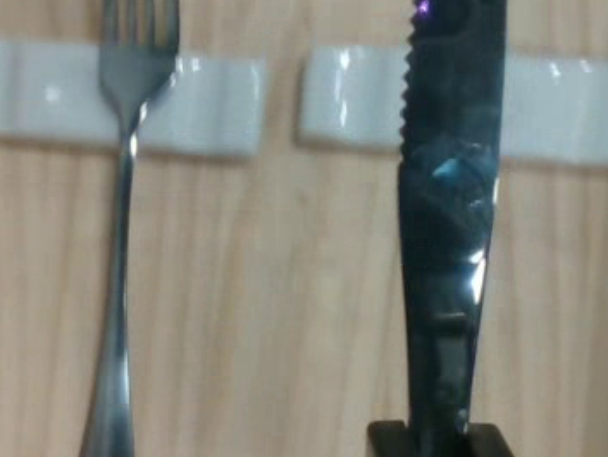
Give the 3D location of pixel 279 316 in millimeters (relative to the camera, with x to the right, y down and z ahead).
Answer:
(-8, 31, 364)

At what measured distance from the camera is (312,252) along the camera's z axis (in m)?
0.365

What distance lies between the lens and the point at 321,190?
367 millimetres

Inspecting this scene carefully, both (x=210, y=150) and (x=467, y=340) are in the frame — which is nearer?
(x=467, y=340)

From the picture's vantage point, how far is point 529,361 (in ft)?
1.178

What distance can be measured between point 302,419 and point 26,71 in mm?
157

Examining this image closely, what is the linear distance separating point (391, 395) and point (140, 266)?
0.326ft

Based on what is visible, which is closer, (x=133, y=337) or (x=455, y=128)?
(x=455, y=128)

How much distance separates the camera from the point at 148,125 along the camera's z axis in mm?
367

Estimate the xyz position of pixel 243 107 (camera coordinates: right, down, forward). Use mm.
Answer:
(-21, -42, 366)

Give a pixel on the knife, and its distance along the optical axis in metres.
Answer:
(455, 192), 0.169 metres

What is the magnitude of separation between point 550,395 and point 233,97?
0.150 metres

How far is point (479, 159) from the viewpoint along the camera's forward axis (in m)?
0.169

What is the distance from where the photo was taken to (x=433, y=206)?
170mm

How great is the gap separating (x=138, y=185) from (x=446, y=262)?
216mm

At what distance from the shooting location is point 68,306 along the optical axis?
0.368 m

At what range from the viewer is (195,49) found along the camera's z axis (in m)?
0.371

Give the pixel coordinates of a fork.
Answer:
[121,244]
